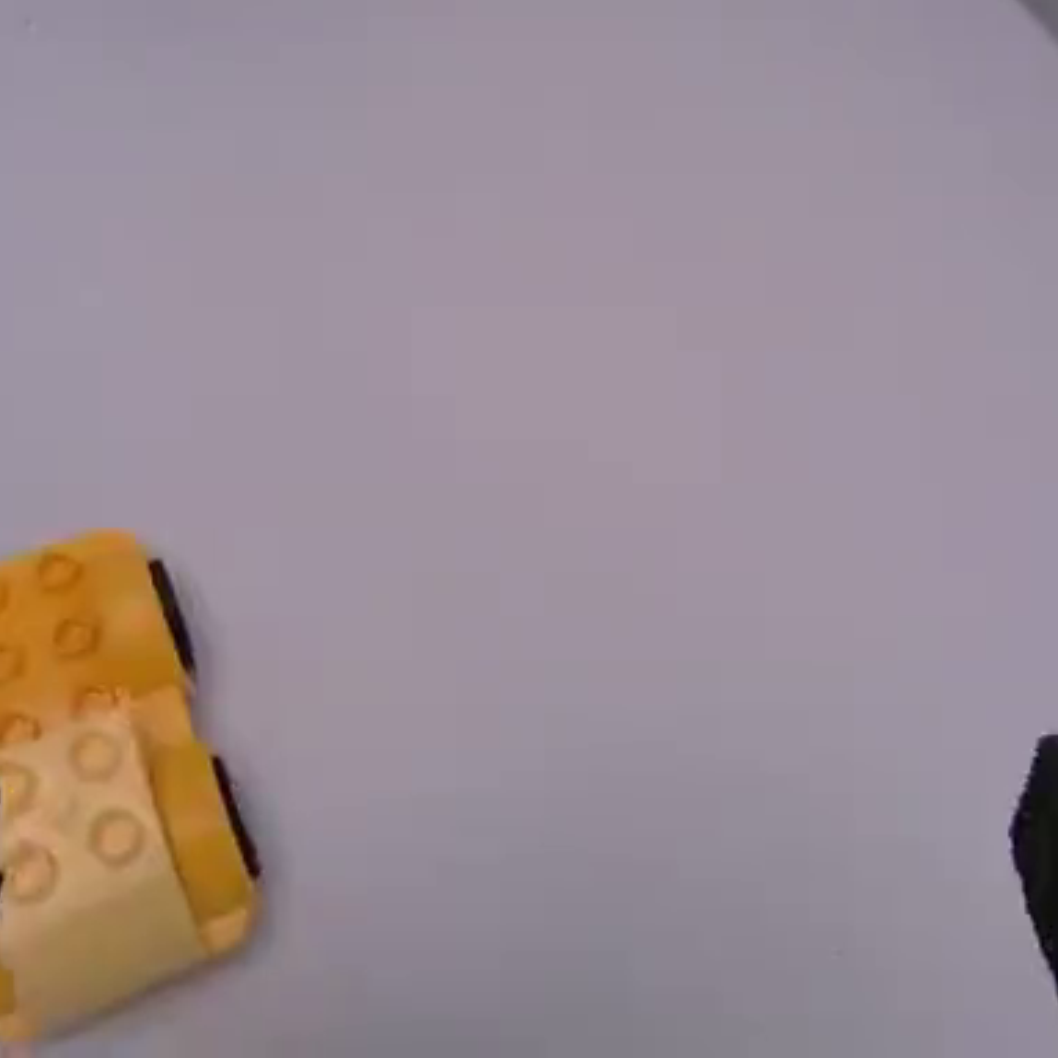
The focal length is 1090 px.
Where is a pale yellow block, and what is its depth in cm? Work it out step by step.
Position in the image: (98, 926)
Opposite edges: (31, 741), (115, 1004)
Size in the image = sqrt((115 - 31)**2 + (1004 - 741)**2) = 276 px
Physical size ~ 5.0 cm
Depth = focal length * physical size / size in the image = 1090 * 5.0 / 276 = 19.7 cm
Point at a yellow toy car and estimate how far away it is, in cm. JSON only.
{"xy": [42, 664], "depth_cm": 23.1}
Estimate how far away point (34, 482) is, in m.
0.273
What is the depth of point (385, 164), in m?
0.339
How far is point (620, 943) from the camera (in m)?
0.235
